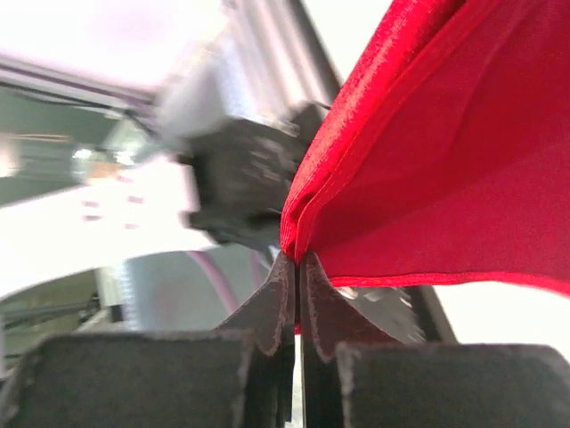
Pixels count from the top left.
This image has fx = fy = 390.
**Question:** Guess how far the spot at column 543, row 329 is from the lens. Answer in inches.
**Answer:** 9.6 in.

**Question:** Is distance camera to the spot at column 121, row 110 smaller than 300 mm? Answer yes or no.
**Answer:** No.

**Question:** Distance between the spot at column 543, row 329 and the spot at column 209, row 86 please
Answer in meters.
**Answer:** 0.444 m.

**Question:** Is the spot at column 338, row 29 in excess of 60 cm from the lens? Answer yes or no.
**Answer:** No.

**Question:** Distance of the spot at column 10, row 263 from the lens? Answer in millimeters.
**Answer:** 251 mm.

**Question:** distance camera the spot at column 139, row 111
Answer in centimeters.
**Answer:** 58.8 cm.

